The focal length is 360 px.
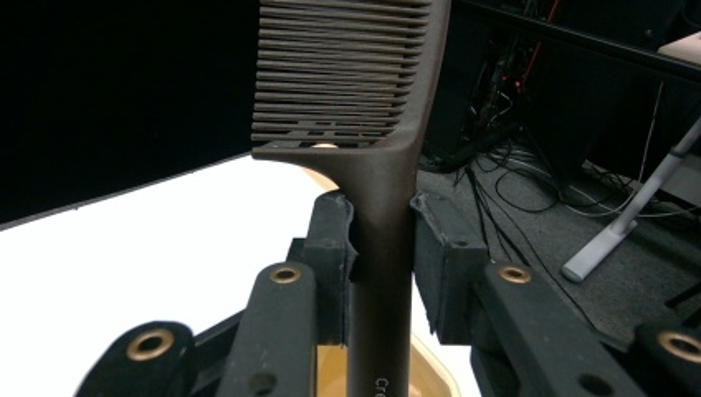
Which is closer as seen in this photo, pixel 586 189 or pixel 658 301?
pixel 658 301

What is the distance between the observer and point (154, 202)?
404 mm

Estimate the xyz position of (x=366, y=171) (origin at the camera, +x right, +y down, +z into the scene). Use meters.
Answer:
(0.004, -0.007, 0.091)

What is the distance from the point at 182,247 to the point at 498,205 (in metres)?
1.42

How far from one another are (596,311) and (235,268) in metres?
1.25

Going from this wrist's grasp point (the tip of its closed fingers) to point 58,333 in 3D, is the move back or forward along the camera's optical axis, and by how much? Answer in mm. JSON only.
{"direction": "forward", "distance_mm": 168}

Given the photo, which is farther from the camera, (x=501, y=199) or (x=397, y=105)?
(x=501, y=199)

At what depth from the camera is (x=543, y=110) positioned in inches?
64.44

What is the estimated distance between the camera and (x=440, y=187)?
1.59 metres

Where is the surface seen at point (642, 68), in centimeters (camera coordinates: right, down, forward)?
(61.0, -27.0, 74.4)

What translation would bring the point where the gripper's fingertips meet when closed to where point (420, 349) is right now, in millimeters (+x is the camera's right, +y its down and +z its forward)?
(27, 70, 68)

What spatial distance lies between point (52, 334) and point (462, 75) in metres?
1.53

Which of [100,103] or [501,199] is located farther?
[501,199]

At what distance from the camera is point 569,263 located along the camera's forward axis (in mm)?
1257

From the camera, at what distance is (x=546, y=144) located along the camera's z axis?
163.1 centimetres

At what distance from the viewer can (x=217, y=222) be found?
1.276 feet

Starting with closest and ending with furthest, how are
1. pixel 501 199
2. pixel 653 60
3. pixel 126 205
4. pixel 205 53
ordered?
pixel 126 205
pixel 205 53
pixel 653 60
pixel 501 199

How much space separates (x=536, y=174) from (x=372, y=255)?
1849 millimetres

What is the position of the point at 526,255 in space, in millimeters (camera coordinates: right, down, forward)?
(648, 212, 1314)

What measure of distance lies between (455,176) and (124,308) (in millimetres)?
1537

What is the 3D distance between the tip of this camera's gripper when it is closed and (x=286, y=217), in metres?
0.30

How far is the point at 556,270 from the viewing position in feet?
4.17

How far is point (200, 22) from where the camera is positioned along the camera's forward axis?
56.2 cm

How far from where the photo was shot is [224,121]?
0.66 meters

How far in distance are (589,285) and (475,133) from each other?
82.9 cm

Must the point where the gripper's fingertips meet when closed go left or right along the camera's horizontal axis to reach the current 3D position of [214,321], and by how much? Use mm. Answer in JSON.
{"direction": "left", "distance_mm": 123}

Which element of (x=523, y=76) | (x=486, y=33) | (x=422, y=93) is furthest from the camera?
(x=523, y=76)
